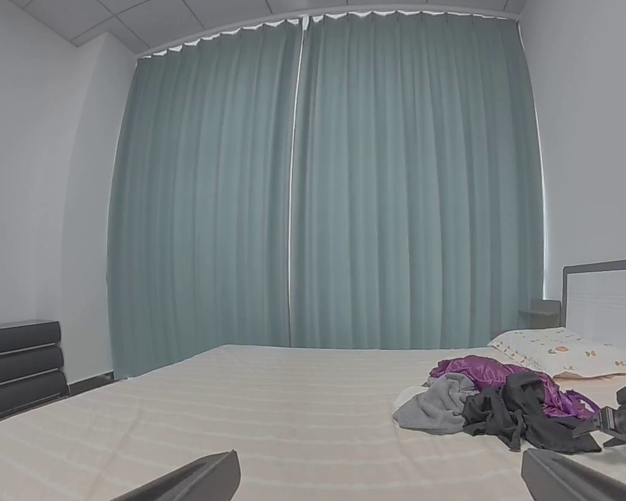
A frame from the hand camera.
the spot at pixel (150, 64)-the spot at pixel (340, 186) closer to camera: the spot at pixel (340, 186)
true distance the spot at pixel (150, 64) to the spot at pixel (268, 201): 1.96 m
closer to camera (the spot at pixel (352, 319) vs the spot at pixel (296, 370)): the spot at pixel (296, 370)
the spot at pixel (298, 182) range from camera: 2.10 m
